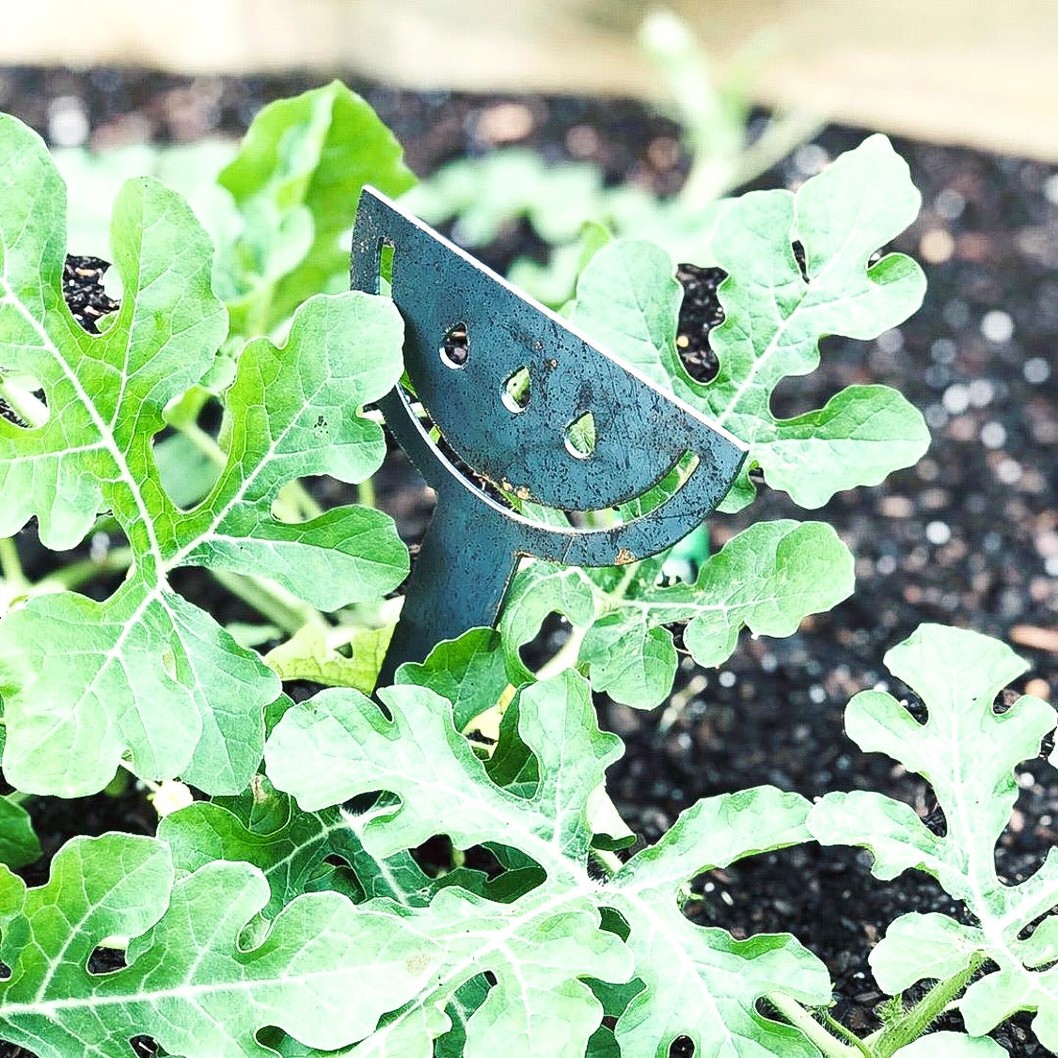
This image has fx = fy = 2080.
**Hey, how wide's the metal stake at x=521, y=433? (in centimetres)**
My estimate is 9.6 cm.

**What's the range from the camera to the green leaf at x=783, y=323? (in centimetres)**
Around 47.1 cm.

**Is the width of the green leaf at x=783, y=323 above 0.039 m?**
yes

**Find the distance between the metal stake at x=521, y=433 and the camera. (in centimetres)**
It's 45.0 cm away.

